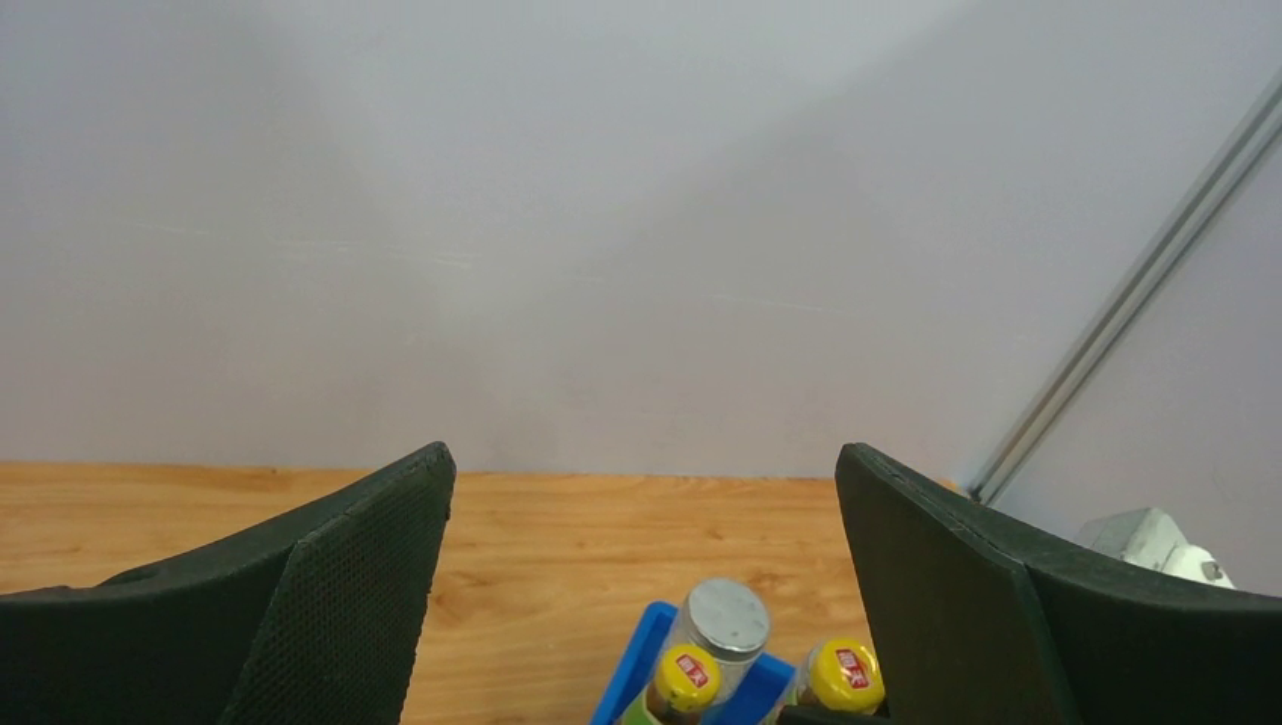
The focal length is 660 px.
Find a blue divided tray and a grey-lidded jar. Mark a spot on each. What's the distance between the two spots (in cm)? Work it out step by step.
Blue divided tray: at (767, 678), depth: about 48.7 cm
Grey-lidded jar: at (723, 618), depth: about 41.7 cm
Offset across the image: about 8.3 cm
Depth offset = 48.7 - 41.7 = 7.0 cm
Distance = sqrt(offset across the image^2 + depth offset^2) = sqrt(8.3^2 + 7.0^2) = 10.9 cm
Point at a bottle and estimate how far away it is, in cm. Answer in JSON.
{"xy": [675, 694], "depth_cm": 32.5}
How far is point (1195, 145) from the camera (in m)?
0.667
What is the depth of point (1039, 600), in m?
0.077
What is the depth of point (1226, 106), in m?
0.648
